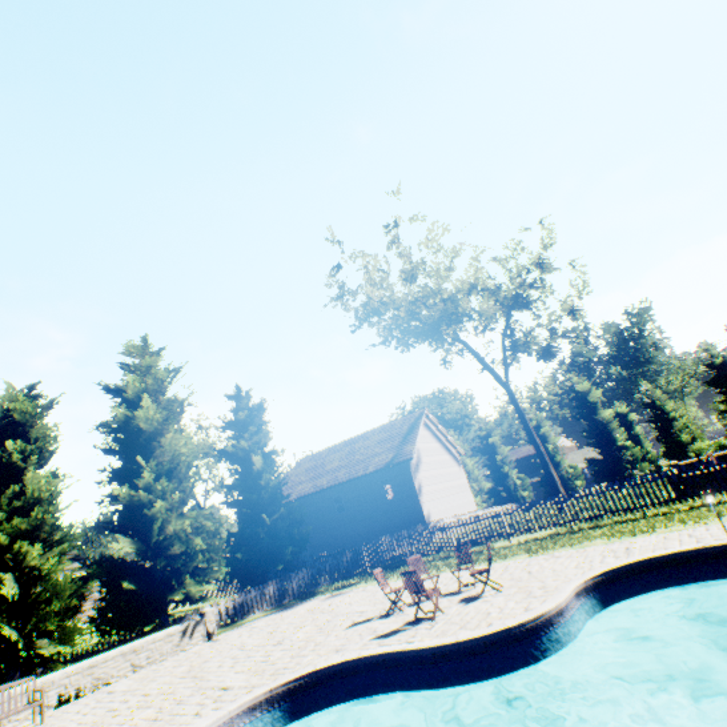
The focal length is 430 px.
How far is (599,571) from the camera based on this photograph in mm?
10197

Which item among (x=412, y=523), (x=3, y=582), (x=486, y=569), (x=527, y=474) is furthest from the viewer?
(x=527, y=474)

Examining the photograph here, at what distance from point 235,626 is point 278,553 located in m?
6.01

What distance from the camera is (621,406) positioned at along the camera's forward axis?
202 feet

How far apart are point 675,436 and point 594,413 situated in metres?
6.64

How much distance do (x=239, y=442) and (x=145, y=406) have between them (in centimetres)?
824

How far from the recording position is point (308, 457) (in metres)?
45.8

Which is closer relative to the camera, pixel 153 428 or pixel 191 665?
pixel 191 665

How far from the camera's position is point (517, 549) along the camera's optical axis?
16545 millimetres

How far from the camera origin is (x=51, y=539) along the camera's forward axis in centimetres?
1465

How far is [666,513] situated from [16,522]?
22328 millimetres

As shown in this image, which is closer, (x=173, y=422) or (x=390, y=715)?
(x=390, y=715)

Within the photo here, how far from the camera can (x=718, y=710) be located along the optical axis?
8641 mm

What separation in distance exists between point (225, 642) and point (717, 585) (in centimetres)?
1365

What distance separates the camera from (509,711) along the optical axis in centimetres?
772

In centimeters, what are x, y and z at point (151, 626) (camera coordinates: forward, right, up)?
(1553, -788, -974)

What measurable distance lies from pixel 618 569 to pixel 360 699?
21.4 ft

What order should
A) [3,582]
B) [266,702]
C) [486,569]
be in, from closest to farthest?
[266,702], [486,569], [3,582]

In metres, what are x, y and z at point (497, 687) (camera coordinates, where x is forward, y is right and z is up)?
(7.83, 2.36, -5.79)

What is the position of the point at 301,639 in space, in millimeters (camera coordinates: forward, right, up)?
(11520, -1696, -7445)

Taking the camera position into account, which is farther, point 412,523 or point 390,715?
point 412,523

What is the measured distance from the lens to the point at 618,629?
9826 mm

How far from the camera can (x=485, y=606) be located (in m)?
9.99
